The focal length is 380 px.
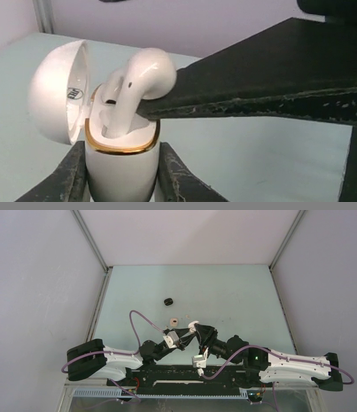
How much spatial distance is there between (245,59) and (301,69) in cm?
1.9

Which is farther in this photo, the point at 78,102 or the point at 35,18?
the point at 35,18

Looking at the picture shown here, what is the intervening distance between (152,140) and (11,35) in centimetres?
83.1

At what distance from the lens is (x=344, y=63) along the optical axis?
111 millimetres

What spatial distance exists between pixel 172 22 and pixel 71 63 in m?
0.69

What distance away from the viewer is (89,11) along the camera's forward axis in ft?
2.79

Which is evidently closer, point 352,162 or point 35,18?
point 352,162

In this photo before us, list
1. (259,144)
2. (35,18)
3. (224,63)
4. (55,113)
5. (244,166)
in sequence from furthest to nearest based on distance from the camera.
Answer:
1. (35,18)
2. (259,144)
3. (244,166)
4. (224,63)
5. (55,113)

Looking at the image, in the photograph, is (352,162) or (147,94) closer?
(147,94)

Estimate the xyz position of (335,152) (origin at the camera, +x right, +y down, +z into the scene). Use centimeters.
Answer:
(19.5, 6.4, 50.2)

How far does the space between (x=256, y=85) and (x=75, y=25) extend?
844mm

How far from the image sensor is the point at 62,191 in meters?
0.09

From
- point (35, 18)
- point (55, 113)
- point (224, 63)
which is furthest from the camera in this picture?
point (35, 18)

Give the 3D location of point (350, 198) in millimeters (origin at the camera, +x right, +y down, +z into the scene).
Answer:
(187, 107, 442)

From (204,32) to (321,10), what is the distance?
24.62 inches

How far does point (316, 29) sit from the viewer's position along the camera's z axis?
138 millimetres

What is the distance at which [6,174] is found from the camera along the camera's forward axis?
468 mm

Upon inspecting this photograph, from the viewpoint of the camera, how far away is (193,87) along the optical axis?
116 mm

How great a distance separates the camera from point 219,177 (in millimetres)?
463

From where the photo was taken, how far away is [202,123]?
55.8 cm

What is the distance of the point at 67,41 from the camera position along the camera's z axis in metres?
0.83

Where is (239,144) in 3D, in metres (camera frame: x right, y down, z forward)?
(0.079, 0.058, 0.515)

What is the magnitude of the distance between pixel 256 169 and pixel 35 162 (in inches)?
11.12
